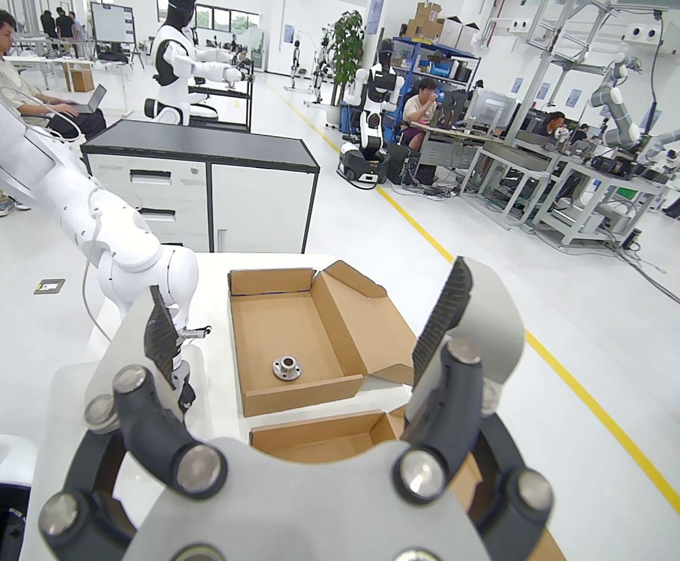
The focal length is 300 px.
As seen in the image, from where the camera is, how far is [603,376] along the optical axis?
74.62 inches

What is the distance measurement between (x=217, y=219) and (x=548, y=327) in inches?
90.65

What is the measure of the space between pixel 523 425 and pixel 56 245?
2921mm

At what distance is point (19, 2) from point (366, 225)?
22.737ft

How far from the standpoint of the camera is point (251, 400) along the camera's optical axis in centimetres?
45.1

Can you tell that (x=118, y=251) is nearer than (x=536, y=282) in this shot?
Yes

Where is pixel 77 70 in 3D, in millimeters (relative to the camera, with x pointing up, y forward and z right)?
(2924, 3516, -3641)

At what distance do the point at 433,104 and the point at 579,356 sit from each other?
3219 mm

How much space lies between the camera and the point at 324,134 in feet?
15.47

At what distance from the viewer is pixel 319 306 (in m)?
0.71

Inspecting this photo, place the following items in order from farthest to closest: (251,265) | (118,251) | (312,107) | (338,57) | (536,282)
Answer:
1. (312,107)
2. (338,57)
3. (536,282)
4. (251,265)
5. (118,251)

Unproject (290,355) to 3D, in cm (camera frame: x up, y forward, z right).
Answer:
(-15.4, 60.2, -10.9)

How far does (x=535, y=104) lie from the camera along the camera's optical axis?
14.007 ft

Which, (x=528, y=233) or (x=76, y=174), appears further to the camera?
(x=528, y=233)

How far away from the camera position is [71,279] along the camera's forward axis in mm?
1580

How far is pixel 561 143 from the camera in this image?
379.6 centimetres

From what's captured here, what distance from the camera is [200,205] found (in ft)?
3.18

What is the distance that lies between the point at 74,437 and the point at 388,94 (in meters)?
3.81

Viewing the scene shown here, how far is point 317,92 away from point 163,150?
5837 mm

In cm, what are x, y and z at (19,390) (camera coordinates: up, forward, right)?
(-46.1, 107.1, -132.8)

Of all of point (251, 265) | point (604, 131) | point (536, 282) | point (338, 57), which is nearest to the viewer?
point (251, 265)

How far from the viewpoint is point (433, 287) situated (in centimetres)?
221.2

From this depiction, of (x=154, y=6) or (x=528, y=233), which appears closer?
(x=528, y=233)
